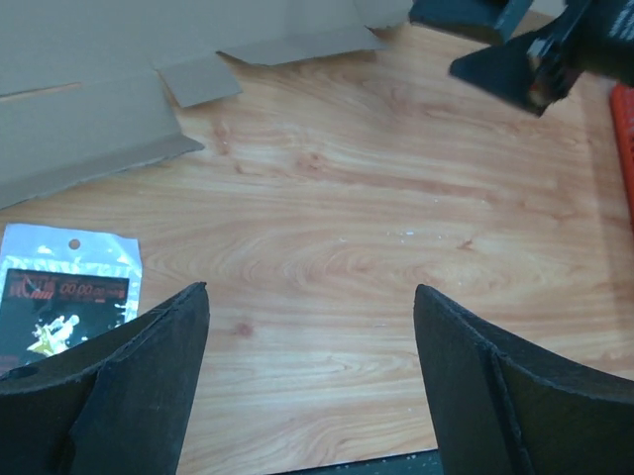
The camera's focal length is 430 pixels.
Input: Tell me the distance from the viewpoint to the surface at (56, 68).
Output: about 339 millimeters
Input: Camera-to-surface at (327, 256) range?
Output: about 403 millimeters
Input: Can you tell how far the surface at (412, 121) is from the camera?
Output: about 479 millimeters
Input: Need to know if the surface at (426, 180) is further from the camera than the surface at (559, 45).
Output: yes
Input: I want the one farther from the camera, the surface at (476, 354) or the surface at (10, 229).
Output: the surface at (10, 229)
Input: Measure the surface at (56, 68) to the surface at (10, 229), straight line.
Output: about 135 millimeters
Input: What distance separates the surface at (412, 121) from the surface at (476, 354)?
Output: about 423 millimeters
